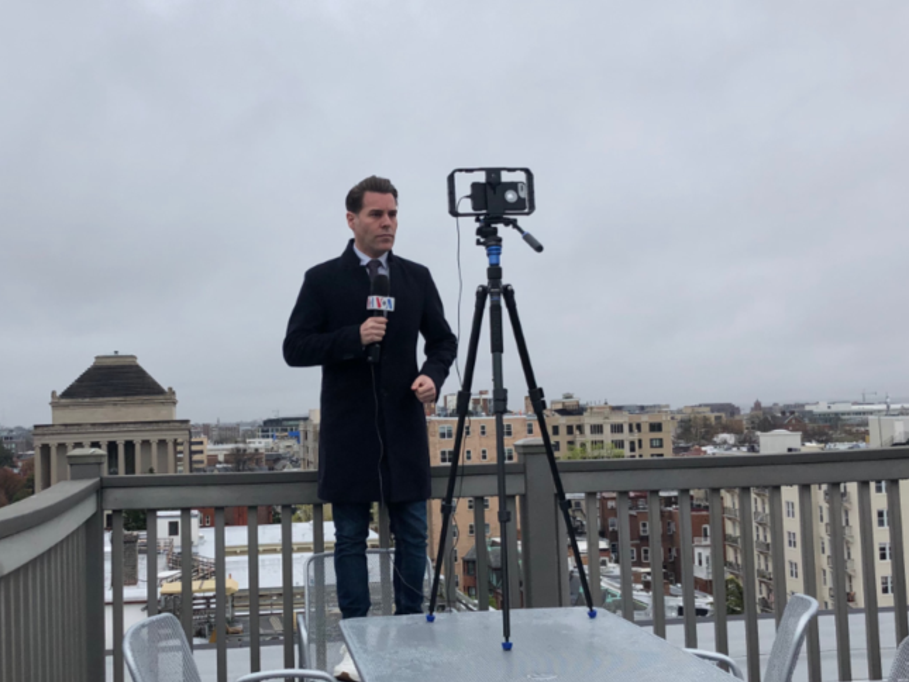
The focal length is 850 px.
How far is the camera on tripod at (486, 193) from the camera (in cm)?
242.4
